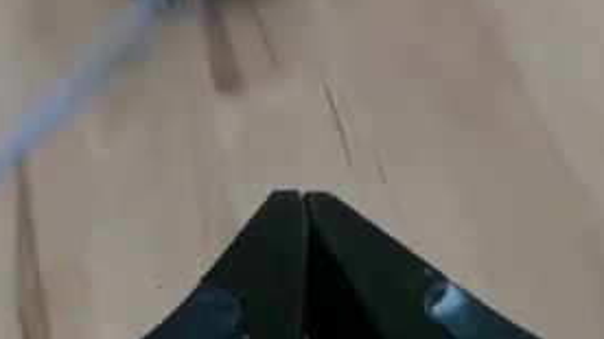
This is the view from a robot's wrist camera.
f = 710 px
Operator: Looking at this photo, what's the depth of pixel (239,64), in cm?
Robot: 22.4 centimeters
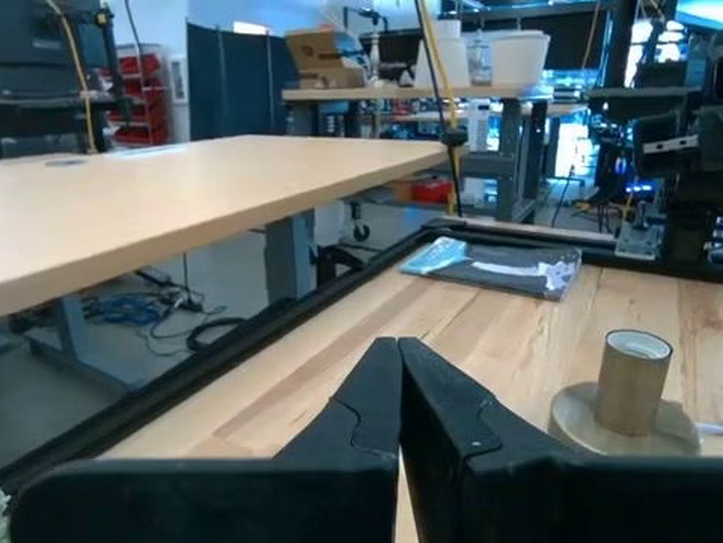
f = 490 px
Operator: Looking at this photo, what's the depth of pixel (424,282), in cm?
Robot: 66.1 centimeters
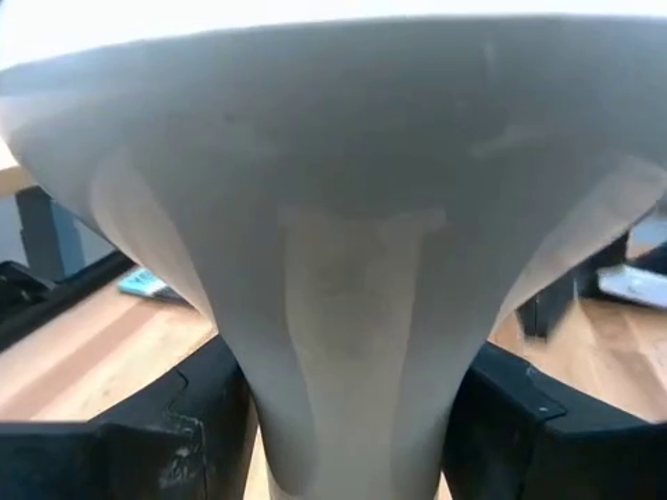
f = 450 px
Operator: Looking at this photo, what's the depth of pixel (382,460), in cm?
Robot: 7.5 centimeters
